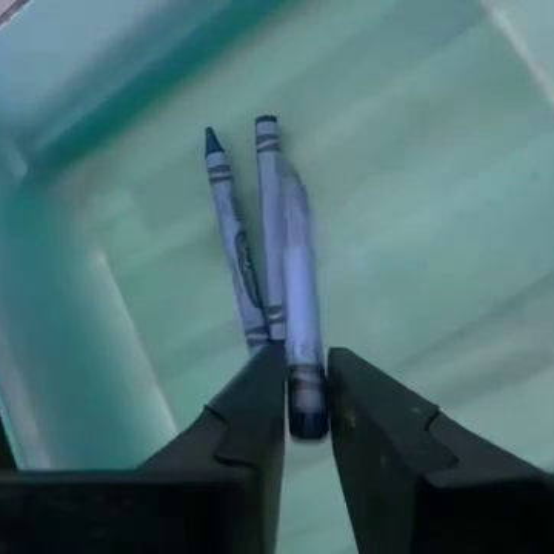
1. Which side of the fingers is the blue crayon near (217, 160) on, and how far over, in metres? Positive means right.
-0.027
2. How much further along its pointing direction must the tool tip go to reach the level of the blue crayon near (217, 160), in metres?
0.092
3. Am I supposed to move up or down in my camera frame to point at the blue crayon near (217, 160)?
up
